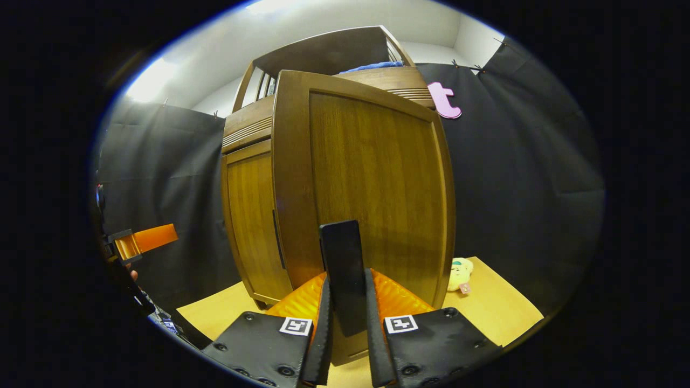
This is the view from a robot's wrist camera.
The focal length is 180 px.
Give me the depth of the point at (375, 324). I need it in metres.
0.063 metres
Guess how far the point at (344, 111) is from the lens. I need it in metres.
0.151 metres
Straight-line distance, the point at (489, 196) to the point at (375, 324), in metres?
0.961 metres
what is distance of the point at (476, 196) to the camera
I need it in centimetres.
70.6 centimetres
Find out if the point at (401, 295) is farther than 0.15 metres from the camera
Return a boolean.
False
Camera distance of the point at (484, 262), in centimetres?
66.9 centimetres
